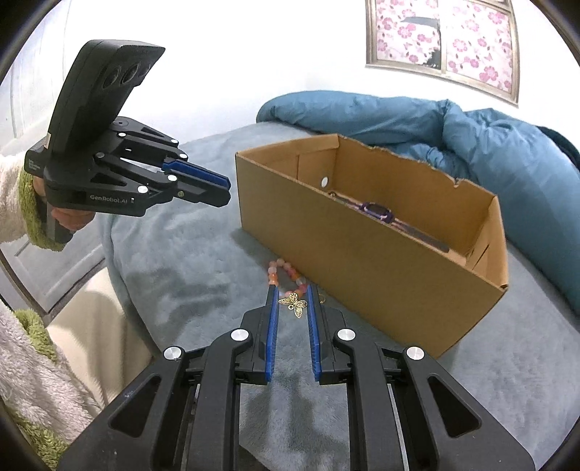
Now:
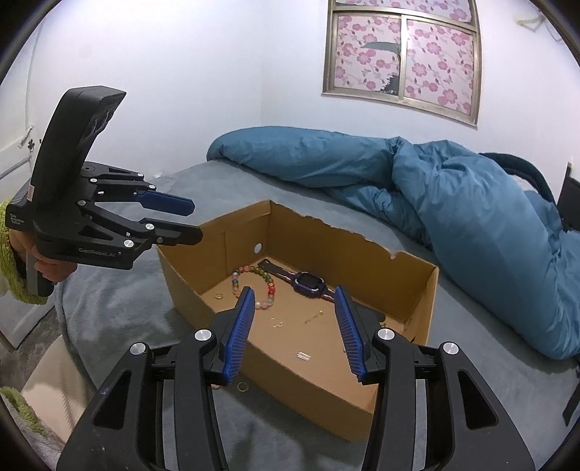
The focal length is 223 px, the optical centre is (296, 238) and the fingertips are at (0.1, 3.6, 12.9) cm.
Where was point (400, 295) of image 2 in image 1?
[463, 225]
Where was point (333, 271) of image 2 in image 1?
[399, 202]
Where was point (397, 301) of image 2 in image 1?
[460, 232]
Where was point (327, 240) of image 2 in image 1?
[394, 170]
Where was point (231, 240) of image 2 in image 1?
[303, 166]
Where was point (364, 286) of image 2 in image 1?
[429, 216]
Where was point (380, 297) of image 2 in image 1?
[444, 228]
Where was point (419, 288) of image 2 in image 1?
[480, 218]
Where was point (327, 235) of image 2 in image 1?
[394, 166]
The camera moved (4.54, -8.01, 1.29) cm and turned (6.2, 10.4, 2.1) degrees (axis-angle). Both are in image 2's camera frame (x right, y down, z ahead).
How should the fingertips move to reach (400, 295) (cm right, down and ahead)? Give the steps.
Match in image 1: (463, 225)
Lens distortion: too large to triangulate
Estimated depth ≈ 29.4 cm
Right of the camera ≈ 15.3 cm
Down from the camera ≈ 8.4 cm
From the fingertips = (right, down, depth) − fingertips = (15.3, 8.4, 29.4) − (0.1, 3.6, 12.9) = (15.2, 4.8, 16.5) cm
Would closing now pinch that exact spot? no
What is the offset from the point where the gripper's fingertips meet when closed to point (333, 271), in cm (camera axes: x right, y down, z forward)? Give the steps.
Match in image 1: (399, 202)
Lens distortion: too large to triangulate
Estimated depth ≈ 35.3 cm
Right of the camera ≈ 5.9 cm
Down from the camera ≈ 5.5 cm
From the fingertips = (right, down, depth) − fingertips = (5.9, 5.5, 35.3) − (0.1, 3.6, 12.9) = (5.8, 1.9, 22.4) cm
Would closing now pinch that exact spot? no
